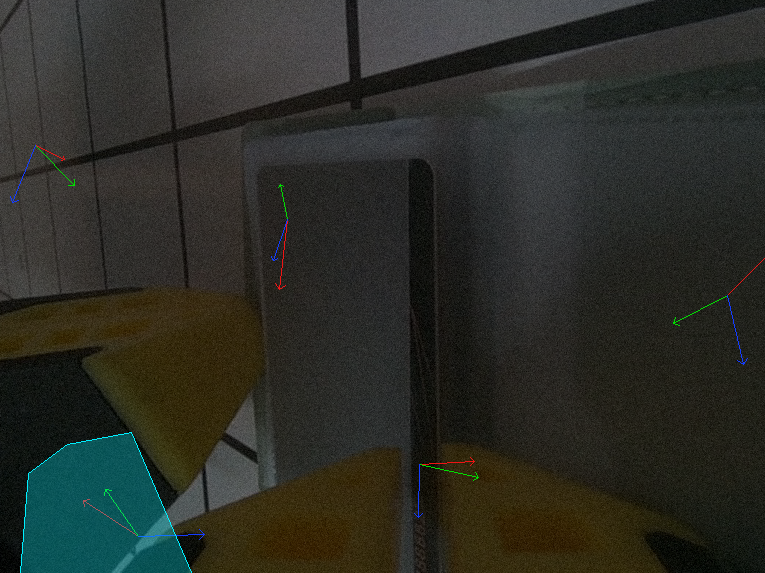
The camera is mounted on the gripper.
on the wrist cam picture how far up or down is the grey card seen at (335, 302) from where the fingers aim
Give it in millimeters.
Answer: Up: 16 mm.
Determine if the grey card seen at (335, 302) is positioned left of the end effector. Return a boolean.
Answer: True
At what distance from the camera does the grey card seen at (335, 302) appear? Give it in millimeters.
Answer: 111 mm.
